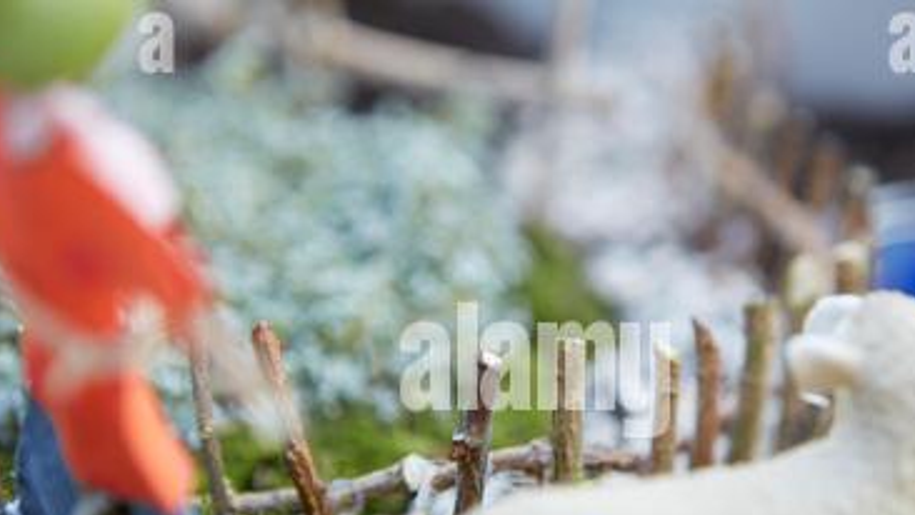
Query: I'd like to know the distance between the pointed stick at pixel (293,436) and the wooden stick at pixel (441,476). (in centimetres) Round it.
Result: 2 centimetres
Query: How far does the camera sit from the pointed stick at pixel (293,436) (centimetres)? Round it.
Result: 30 centimetres
